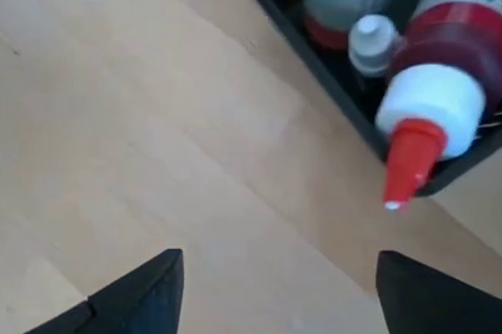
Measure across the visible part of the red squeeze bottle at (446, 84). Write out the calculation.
True size ≈ 3.3 cm
Opposite edges: (391, 65), (497, 103)
Size in pixels = √((497 − 391)² + (103 − 65)²) = 113 px
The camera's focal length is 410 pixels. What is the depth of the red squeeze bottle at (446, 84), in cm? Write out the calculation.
Distance from the camera = focal length × true size ÷ size in pixels = 410 × 3.3 ÷ 113 = 12.0 cm
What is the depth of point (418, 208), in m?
0.171
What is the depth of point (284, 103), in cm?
18.2
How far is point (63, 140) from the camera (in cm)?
20.1
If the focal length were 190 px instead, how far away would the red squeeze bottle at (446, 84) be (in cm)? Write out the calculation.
Distance from the camera = focal length × true size ÷ size in pixels = 190 × 3.3 ÷ 113 = 5.5 cm
